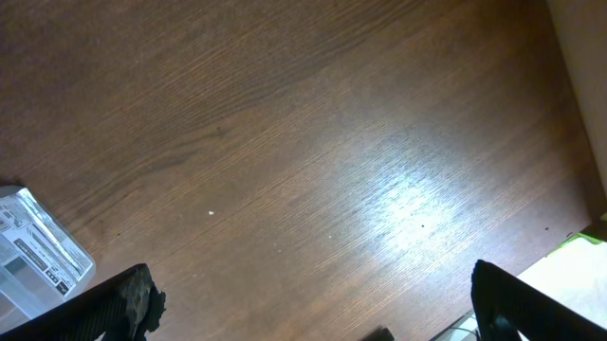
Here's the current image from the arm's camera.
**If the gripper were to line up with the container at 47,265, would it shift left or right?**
left

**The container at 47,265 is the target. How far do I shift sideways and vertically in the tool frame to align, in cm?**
20.2 cm left, 9.9 cm down

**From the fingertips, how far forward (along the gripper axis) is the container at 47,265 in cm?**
approx. 11.5 cm

